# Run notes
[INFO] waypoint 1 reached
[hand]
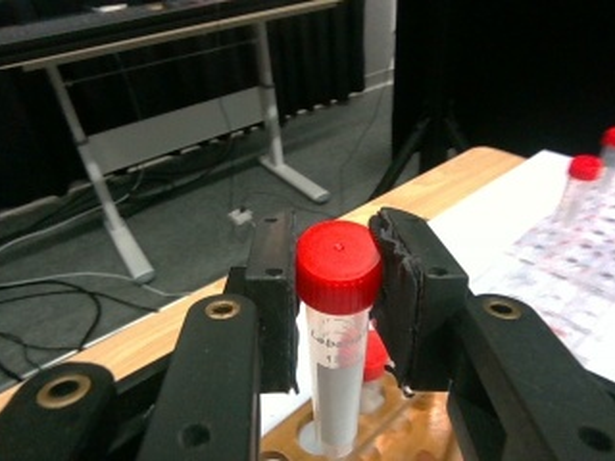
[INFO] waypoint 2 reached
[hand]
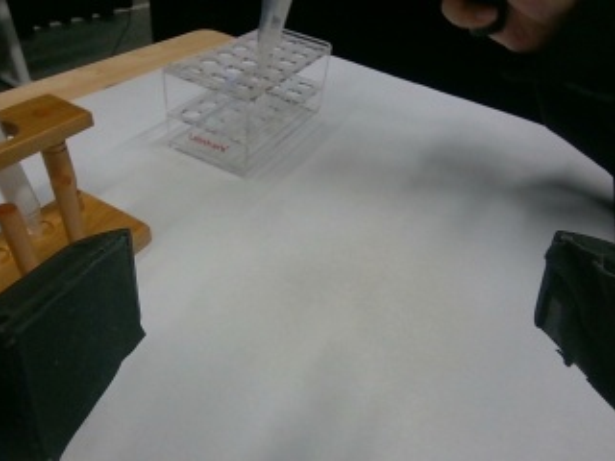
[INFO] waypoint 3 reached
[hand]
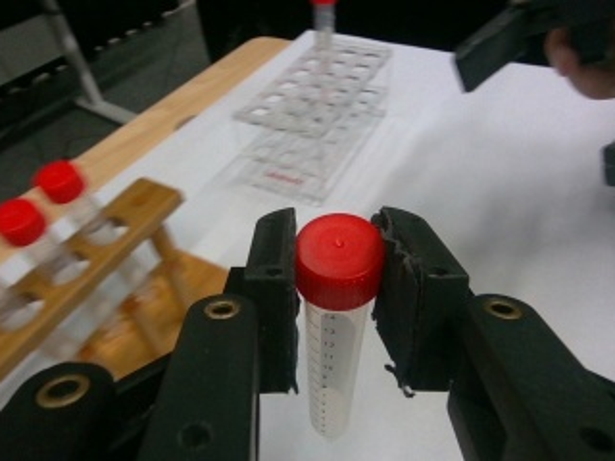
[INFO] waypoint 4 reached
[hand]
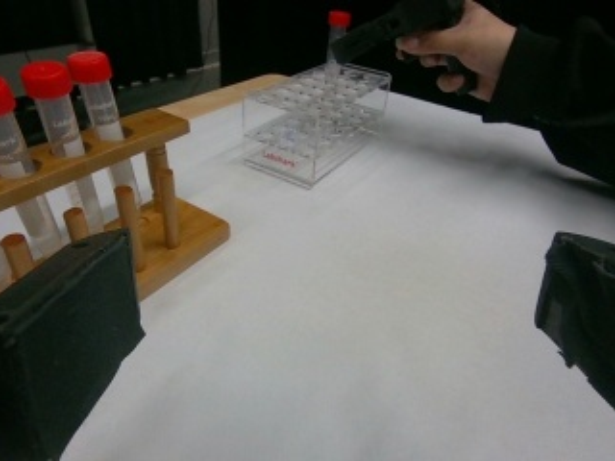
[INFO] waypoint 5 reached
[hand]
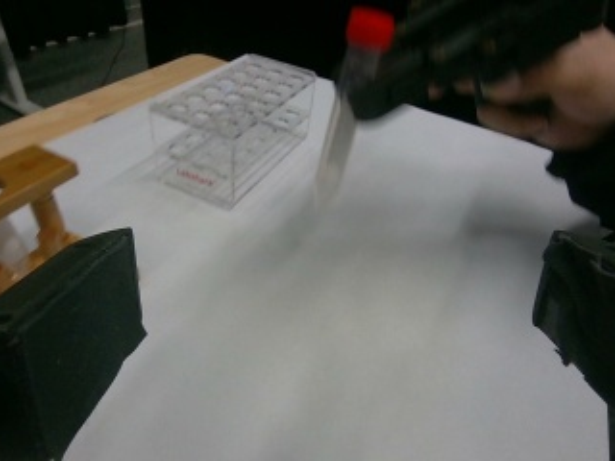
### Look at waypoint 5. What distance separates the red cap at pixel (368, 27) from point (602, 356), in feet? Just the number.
0.6

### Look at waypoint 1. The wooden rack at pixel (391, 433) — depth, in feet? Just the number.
0.9

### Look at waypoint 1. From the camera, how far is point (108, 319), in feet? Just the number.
4.1

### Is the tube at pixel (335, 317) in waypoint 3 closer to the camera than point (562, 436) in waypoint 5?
Yes

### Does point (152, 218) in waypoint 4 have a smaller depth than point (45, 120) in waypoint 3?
Yes

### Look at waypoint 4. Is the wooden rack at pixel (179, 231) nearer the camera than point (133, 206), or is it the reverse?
point (133, 206)

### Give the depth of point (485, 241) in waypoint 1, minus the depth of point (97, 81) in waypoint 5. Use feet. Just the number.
-4.6

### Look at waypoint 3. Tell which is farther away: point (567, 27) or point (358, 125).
point (358, 125)

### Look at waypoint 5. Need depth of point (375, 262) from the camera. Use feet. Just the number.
1.1

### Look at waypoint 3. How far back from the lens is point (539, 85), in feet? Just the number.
1.5

